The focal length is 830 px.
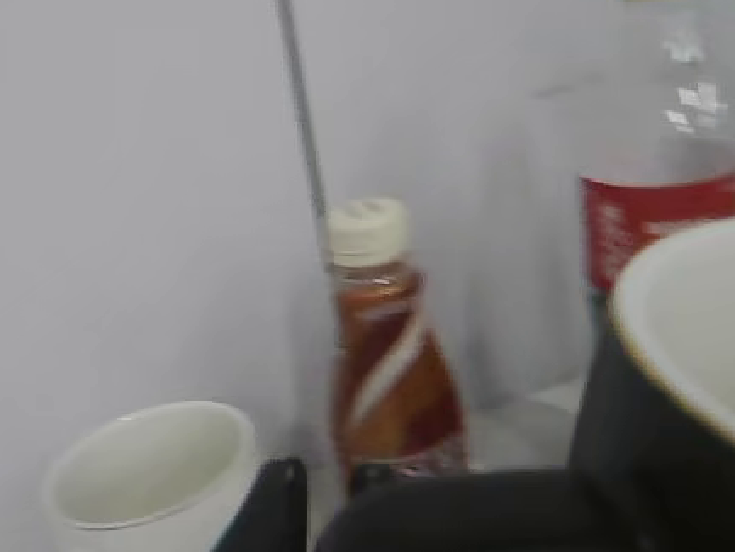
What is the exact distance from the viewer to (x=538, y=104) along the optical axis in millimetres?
438

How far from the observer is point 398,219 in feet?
1.069

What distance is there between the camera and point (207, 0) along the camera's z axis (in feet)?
1.198

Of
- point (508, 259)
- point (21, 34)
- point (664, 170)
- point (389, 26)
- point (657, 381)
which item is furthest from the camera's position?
point (508, 259)

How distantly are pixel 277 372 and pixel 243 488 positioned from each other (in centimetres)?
12.1

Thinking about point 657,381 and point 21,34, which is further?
point 21,34

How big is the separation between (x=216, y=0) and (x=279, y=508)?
1.019 ft

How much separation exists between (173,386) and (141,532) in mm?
130

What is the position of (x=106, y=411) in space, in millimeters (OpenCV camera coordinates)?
(-128, 67, 400)

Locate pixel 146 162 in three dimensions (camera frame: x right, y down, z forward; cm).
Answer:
(-10.0, -5.2, 37.5)

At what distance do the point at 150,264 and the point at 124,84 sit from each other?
83 mm

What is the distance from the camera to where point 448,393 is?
345mm

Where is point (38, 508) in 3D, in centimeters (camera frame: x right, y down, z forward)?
(-16.2, 11.5, 40.1)

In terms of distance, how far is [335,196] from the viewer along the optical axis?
41.2 cm

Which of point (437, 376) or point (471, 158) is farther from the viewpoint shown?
point (471, 158)

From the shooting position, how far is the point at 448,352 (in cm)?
46.1

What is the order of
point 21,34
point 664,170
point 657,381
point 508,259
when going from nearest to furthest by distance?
point 657,381 < point 664,170 < point 21,34 < point 508,259

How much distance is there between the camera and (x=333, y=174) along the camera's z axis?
0.408m

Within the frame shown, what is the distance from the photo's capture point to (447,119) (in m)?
0.422

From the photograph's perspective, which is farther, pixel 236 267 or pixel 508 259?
pixel 508 259

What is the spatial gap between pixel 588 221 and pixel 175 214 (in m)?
0.183

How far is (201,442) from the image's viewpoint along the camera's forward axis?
1.160ft

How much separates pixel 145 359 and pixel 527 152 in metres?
0.222
